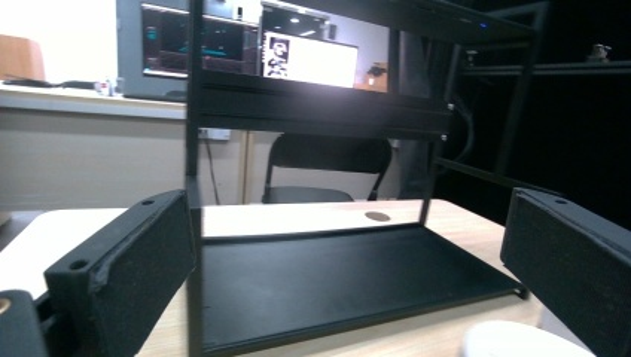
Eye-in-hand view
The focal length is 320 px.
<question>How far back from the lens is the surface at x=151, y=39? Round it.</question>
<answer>166 centimetres</answer>
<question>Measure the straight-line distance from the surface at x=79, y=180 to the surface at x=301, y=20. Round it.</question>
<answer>201 centimetres</answer>
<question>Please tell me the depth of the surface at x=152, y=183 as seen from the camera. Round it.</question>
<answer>153 centimetres</answer>
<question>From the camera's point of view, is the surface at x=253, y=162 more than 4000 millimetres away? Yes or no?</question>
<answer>no</answer>
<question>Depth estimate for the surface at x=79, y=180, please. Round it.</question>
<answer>139 centimetres</answer>
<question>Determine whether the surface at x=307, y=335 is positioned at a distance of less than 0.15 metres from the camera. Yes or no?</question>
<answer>no</answer>
